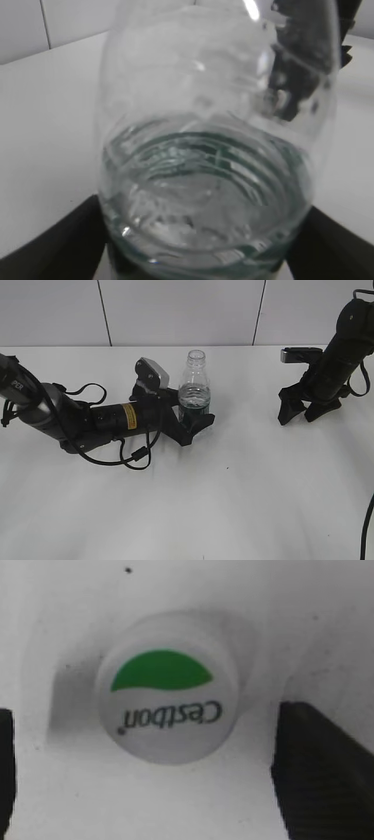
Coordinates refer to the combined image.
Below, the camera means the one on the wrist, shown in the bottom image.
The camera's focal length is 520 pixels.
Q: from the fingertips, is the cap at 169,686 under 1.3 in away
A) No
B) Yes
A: B)
